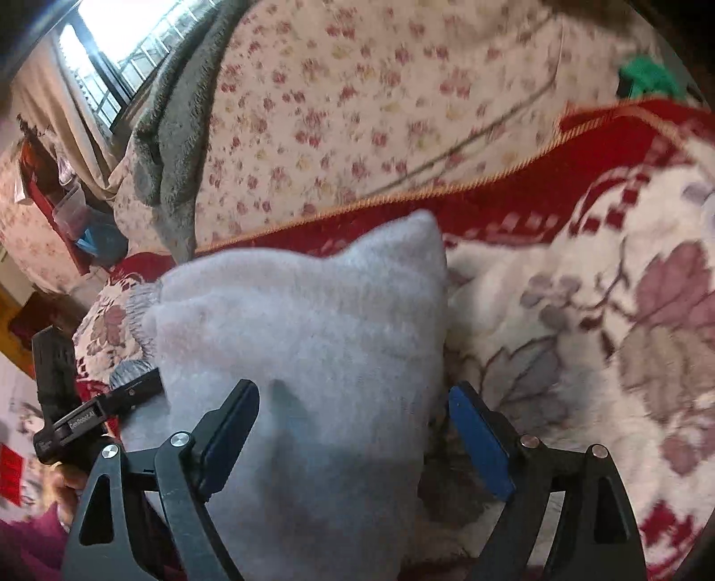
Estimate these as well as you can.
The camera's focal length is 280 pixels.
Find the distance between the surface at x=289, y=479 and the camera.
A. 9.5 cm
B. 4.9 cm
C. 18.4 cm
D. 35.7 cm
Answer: A. 9.5 cm
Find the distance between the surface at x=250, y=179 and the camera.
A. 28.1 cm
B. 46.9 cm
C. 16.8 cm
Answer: B. 46.9 cm
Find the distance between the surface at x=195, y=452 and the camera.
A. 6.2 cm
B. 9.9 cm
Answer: A. 6.2 cm
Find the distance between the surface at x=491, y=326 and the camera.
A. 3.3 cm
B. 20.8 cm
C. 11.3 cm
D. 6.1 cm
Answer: B. 20.8 cm
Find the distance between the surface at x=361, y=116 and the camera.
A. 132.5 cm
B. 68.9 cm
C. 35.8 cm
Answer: C. 35.8 cm
